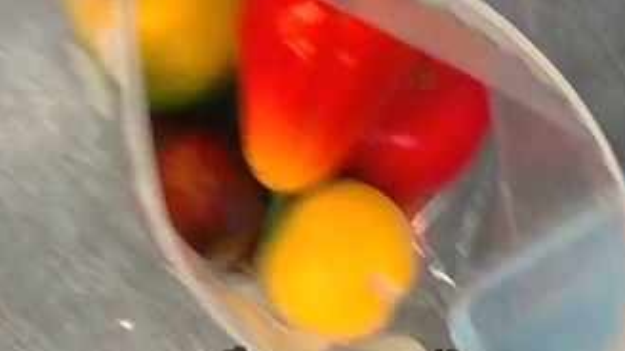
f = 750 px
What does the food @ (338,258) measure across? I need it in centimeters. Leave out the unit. 5.2
